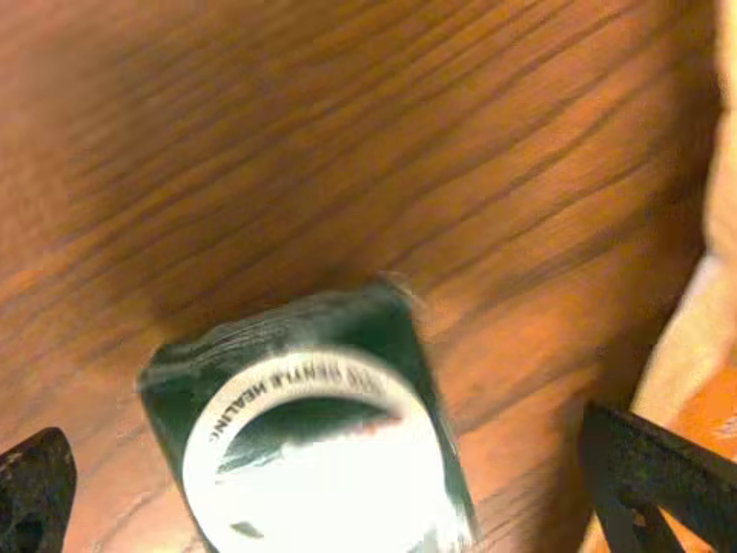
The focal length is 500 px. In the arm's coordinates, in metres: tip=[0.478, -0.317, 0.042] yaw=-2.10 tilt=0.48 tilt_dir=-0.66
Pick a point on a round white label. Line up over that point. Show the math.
Round white label: pixel (313, 446)
Where the gripper would land: (304, 442)
Gap right in the picture: about 0.002 m
Gap up in the picture: about -0.001 m
Picture right, in the arm's axes = (cos(yaw), sin(yaw)) = (cos(-2.10), sin(-2.10)) = (-0.505, -0.863)
Picture up, in the arm's axes = (-sin(yaw), cos(yaw)) = (0.863, -0.505)
Move = gap right * picture right + gap up * picture up = 0.002 * (-0.505, -0.863) + (-0.001) * (0.863, -0.505) = (-0.002, -0.001) m
Target = tip + move = (0.478, -0.317) + (-0.002, -0.001) = (0.476, -0.318) m
Length of the move = sqrt((-0.002)^2 + (-0.001)^2) = 0.002 m
Lined up to begin with (within 0.02 m)? 0.002 < 0.02, so yes
